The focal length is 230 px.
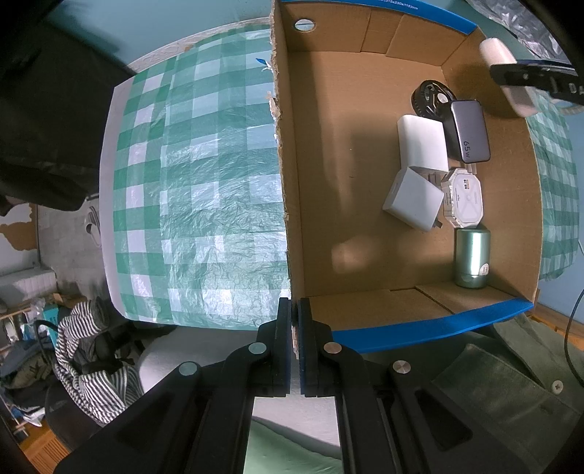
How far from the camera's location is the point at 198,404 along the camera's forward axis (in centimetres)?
5.6

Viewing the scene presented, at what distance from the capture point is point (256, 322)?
9.32 inches

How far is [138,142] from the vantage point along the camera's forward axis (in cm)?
22.7

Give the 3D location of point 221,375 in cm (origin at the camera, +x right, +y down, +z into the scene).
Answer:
(-2.3, 4.3, 6.2)

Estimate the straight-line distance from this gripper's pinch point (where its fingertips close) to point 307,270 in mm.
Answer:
95

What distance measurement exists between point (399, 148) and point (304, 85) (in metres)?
0.126

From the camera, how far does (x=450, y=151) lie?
17.1 cm

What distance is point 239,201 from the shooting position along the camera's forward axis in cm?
22.6

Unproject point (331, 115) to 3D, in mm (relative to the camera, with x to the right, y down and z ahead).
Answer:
(43, -138, 207)

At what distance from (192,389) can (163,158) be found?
0.857 feet

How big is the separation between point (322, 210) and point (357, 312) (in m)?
0.103

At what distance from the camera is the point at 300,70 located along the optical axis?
0.202 meters

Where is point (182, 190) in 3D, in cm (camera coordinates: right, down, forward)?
(-12.4, -6.2, 22.9)

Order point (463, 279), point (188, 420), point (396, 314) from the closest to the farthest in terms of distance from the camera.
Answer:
point (188, 420), point (396, 314), point (463, 279)

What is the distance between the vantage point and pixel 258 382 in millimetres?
67

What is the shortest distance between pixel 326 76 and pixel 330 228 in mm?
179

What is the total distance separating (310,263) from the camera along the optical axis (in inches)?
8.79

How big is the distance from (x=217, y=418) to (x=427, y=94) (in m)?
0.300

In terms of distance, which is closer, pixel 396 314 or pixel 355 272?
pixel 396 314

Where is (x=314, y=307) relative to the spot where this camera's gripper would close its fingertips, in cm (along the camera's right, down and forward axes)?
(2.1, 2.2, 6.3)

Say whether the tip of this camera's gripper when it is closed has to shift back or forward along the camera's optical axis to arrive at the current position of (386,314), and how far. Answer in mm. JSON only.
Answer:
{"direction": "forward", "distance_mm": 30}

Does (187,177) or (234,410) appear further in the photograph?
(187,177)

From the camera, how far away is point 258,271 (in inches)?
9.12

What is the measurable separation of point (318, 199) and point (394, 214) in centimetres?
7.7

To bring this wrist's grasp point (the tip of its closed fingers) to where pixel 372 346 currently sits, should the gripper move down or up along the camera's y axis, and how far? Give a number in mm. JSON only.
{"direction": "down", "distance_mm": 27}

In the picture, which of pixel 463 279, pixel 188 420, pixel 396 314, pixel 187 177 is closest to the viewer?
pixel 188 420

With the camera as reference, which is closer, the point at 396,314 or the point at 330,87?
the point at 396,314
